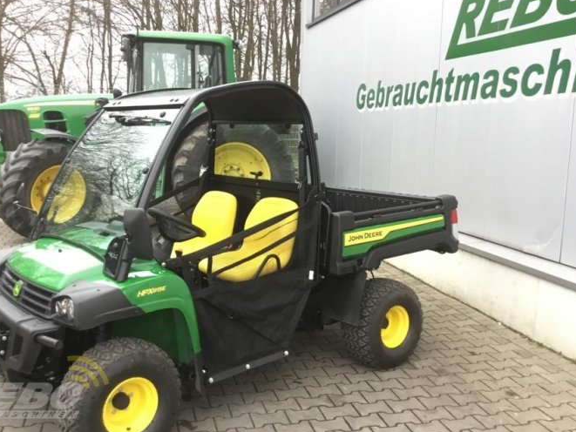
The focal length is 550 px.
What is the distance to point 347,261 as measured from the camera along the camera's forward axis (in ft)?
11.9

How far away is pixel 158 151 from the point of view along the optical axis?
2880 mm

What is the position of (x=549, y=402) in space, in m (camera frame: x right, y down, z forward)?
(1.70, 1.22, 3.62)

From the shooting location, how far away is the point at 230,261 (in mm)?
3531

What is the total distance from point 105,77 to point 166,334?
20.3 metres

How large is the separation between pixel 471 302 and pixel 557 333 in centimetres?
106

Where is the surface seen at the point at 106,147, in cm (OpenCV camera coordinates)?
(-109, -41, 325)

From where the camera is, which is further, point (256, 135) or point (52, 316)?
point (256, 135)

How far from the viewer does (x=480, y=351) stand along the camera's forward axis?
4.39 metres

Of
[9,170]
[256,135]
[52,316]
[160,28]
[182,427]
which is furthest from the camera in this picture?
[160,28]

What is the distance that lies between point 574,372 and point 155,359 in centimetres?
309

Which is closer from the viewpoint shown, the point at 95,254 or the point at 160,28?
the point at 95,254

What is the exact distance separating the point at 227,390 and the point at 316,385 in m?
0.61

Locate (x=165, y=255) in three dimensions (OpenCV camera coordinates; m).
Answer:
(-0.68, 0.22, 2.99)

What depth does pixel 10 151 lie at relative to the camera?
25.9ft

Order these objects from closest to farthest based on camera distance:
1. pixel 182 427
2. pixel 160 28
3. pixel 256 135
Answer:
pixel 182 427 → pixel 256 135 → pixel 160 28

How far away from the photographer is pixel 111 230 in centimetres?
297

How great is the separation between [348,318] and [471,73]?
279 cm

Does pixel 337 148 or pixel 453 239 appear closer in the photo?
pixel 453 239

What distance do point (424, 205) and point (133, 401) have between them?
2507mm

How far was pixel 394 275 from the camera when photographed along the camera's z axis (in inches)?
253

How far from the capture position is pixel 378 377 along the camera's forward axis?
389cm

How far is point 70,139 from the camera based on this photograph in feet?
22.1
